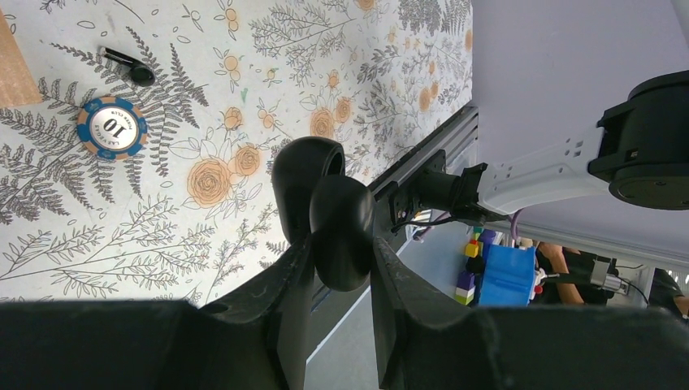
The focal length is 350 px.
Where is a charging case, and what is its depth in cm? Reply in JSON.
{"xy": [342, 213], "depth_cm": 11.5}
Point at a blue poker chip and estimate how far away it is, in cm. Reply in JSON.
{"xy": [112, 127], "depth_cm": 22.2}
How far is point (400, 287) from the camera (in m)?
0.090
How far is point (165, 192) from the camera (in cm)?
26.0
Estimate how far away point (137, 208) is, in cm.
24.5
